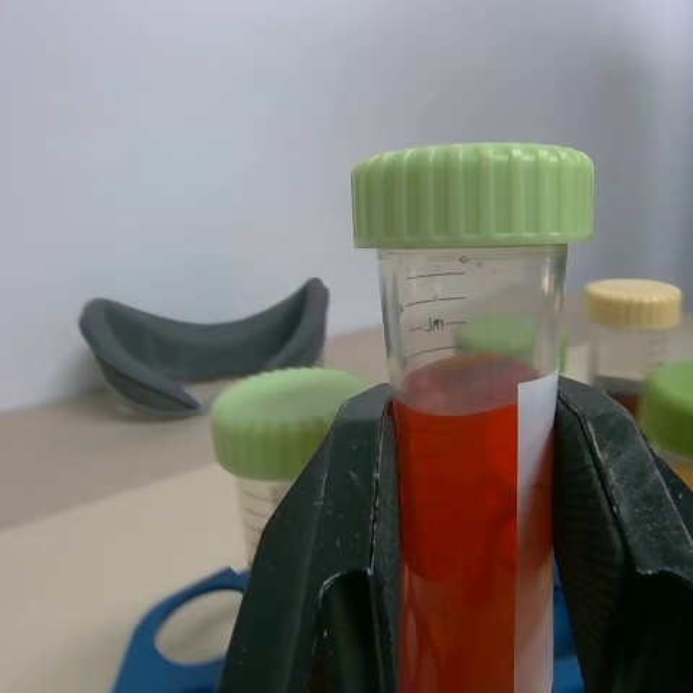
In reality, the green cap at (452, 195) is 1.1 centimetres wide.
The actual length of the green cap at (452, 195) is close to 3.1 centimetres.
The green cap at (452, 195) is at a depth of 6.6 centimetres.
